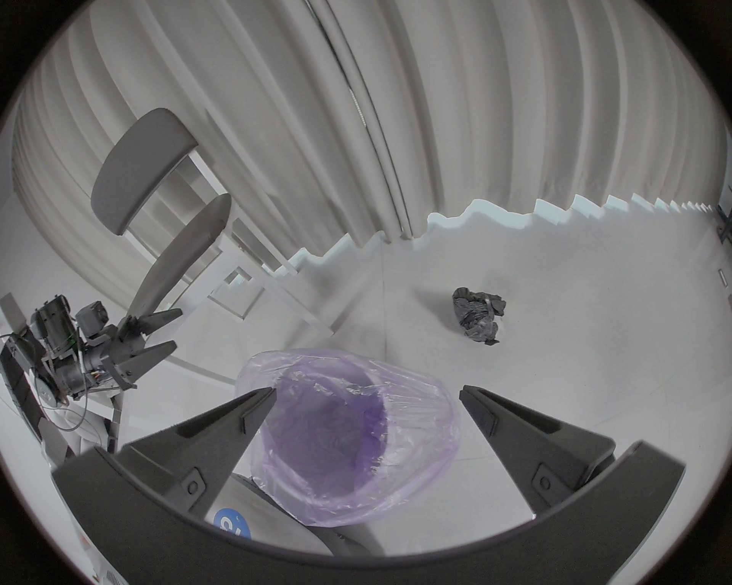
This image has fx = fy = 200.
**How do pixel 380,314 and pixel 318,406 compare, which is closer to the camera?**
pixel 318,406

**Along the viewing direction, how far away is pixel 398,301?**
58.6 cm

**What distance separates pixel 416,298 from the camera?**
56.7 cm

